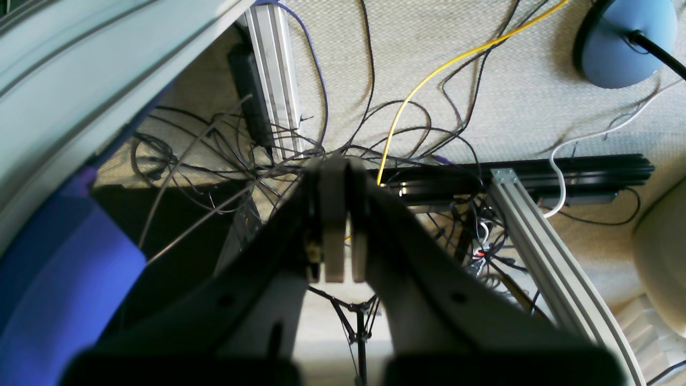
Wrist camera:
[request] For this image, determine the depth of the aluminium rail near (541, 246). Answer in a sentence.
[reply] From the look of it, the aluminium rail near (541, 246) is 0.53 m from the camera.
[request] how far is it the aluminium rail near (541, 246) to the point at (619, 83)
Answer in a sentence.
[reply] The Euclidean distance from the aluminium rail near (541, 246) to the point at (619, 83) measures 0.36 m.
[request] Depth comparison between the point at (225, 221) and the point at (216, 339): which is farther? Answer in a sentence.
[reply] Comparing how far the point at (225, 221) and the point at (216, 339) are from the camera, the farther is the point at (225, 221).
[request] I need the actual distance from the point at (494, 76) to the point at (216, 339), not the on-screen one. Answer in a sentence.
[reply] Going straight from the point at (494, 76) to the point at (216, 339) covers 0.67 m.
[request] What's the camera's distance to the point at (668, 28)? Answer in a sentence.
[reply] The point at (668, 28) lies at roughly 0.50 m from the camera.
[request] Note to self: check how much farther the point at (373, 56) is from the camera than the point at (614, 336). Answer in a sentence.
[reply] Measured from the camera, the point at (373, 56) sits behind the point at (614, 336) by 0.14 m.
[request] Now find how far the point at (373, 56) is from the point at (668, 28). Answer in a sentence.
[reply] The distance separating the point at (668, 28) and the point at (373, 56) is roughly 0.52 m.
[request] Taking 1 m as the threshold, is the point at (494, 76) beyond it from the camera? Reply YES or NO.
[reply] NO
